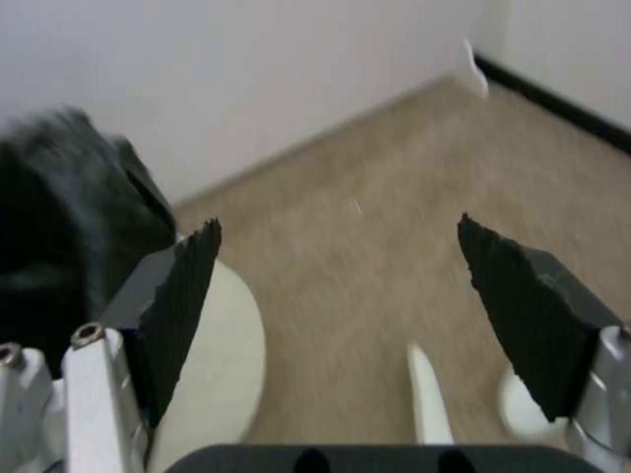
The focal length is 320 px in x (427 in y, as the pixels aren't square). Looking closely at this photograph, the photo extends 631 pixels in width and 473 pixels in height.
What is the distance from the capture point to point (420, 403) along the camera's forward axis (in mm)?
464

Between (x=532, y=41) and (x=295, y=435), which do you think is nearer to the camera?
(x=295, y=435)

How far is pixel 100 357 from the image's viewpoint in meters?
0.069

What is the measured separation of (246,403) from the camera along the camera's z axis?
488 mm

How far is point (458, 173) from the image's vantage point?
0.820 meters

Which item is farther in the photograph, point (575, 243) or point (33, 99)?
point (575, 243)

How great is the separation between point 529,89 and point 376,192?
69.3cm

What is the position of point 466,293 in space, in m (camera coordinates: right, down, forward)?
(0.290, 0.082, 0.624)

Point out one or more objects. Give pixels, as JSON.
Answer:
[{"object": "slipper", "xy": [223, 367]}]

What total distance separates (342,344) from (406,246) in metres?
0.231

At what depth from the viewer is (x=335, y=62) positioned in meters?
0.826

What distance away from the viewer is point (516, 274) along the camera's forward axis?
0.099 metres

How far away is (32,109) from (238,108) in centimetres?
35.2

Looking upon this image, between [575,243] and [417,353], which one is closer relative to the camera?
[417,353]

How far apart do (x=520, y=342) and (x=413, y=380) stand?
16.58 inches

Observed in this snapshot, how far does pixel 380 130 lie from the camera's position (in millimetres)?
905

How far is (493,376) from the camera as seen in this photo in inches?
21.20

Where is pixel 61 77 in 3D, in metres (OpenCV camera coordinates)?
(-0.397, -0.185, 0.493)
